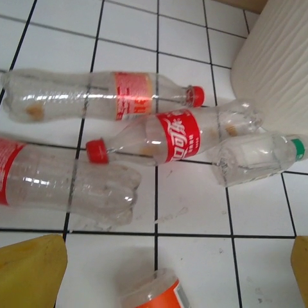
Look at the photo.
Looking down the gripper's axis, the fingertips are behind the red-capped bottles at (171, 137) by 0.201 metres.
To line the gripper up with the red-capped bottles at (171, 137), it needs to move 0.007 metres to the left.
